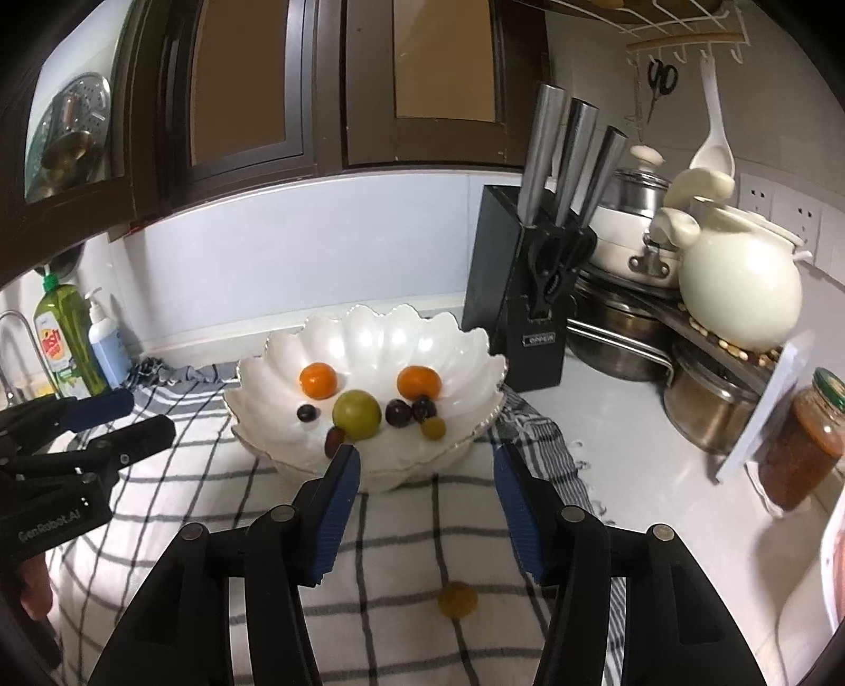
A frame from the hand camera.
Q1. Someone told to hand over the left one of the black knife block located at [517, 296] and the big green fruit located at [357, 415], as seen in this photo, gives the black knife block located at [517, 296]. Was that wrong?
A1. Yes.

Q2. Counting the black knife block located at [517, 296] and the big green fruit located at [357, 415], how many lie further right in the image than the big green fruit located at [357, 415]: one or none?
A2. One.

